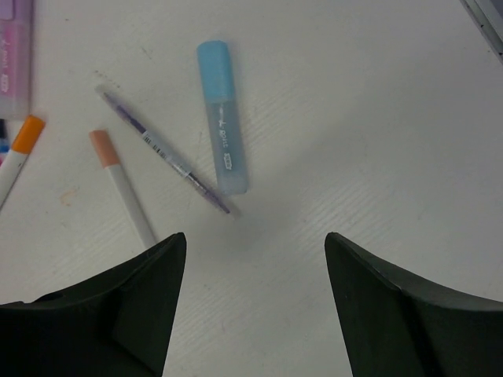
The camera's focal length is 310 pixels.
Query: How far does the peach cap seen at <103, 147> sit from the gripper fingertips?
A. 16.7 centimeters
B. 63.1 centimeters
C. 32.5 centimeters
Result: A
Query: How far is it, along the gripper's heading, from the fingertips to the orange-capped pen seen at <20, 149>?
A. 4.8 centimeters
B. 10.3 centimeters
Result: B
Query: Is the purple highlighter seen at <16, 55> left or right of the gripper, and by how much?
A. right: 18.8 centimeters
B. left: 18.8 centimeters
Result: B
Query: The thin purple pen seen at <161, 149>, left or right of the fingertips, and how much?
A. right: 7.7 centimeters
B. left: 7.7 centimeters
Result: B
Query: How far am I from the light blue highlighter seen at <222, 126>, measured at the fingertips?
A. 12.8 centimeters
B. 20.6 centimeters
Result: A
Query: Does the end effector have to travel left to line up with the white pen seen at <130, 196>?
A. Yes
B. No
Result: A
